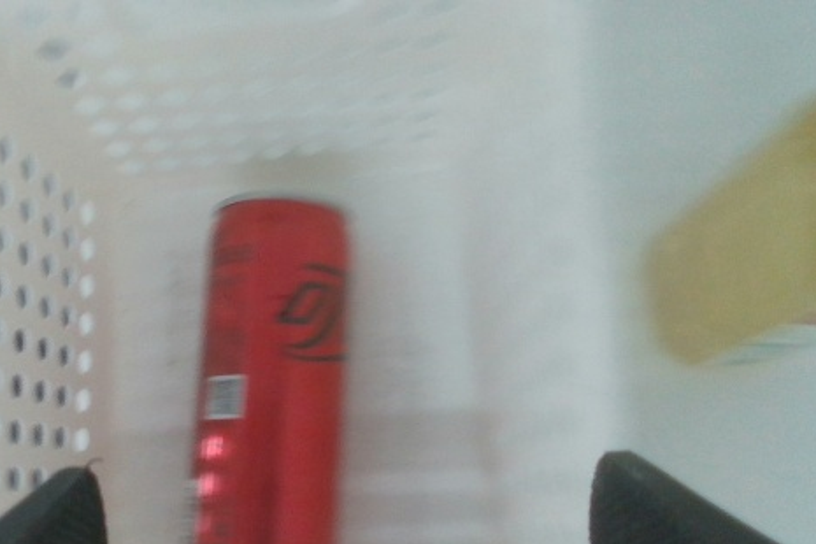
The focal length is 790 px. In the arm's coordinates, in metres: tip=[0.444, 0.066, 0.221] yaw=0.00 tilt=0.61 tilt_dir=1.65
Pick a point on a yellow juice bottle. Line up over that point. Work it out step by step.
Yellow juice bottle: pixel (767, 260)
Going straight down, the gripper lands at: (371, 501)
Offset right in the picture ≈ 0.119 m
Offset up in the picture ≈ 0.065 m
Picture right, in the arm's axes = (cos(yaw), sin(yaw)) = (cos(0.00), sin(0.00)) = (1.000, 0.000)
Picture up, in the arm's axes = (-sin(yaw), cos(yaw)) = (0.000, 1.000)
Move = offset right × picture right + offset up × picture up = 0.119 × (1.000, 0.000) + 0.065 × (0.000, 1.000) = (0.119, 0.065) m
Goal = tip + move = (0.444, 0.066) + (0.119, 0.065) = (0.563, 0.131) m
Distance to move = √(0.119² + 0.065²) = 0.136 m
Lined up before moving (within 0.02 m)? 0.136 ≥ 0.02, so no
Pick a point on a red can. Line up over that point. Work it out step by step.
Red can: pixel (272, 369)
Going straight down, the gripper lands at: (371, 501)
Offset right in the picture ≈ -0.029 m
Offset up in the picture ≈ 0.043 m
Picture right, in the arm's axes = (cos(yaw), sin(yaw)) = (cos(0.00), sin(0.00)) = (1.000, 0.000)
Picture up, in the arm's axes = (-sin(yaw), cos(yaw)) = (0.000, 1.000)
Move = offset right × picture right + offset up × picture up = -0.029 × (1.000, 0.000) + 0.043 × (0.000, 1.000) = (-0.029, 0.043) m
Goal = tip + move = (0.444, 0.066) + (-0.029, 0.043) = (0.415, 0.109) m
Distance to move = √((-0.029)² + 0.043²) = 0.052 m
Lined up before moving (within 0.02 m)? 0.052 ≥ 0.02, so no
